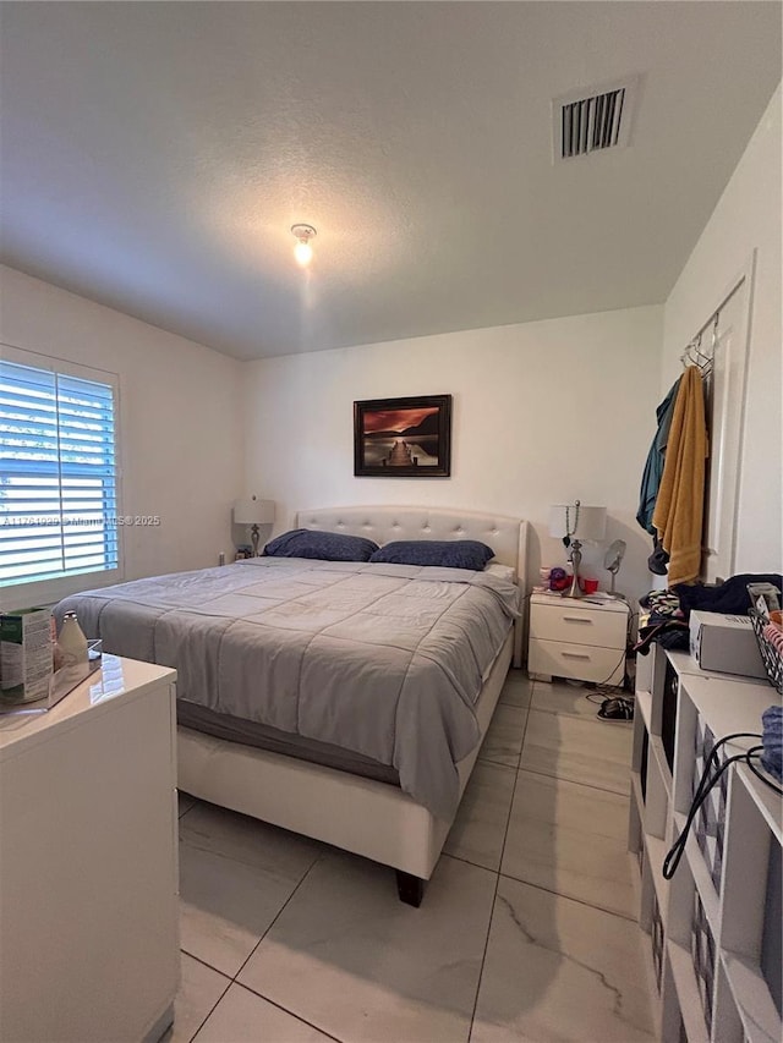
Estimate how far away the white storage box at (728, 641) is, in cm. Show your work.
Edges: (689, 646), (758, 646)
Physical size ≈ 15.0 cm
Apparent size = 758 - 689 = 69 px
Focal length ≈ 430 px
Depth = focal length × physical size / apparent size = 430 × 15.0 / 69 = 93.5 cm
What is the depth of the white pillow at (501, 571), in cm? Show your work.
Edges: (486, 568), (515, 578)
Physical size ≈ 21.7 cm
Apparent size = √((515 - 486)² + (578 - 568)²) = 31 px
Depth = focal length × physical size / apparent size = 430 × 21.7 / 31 = 301.0 cm
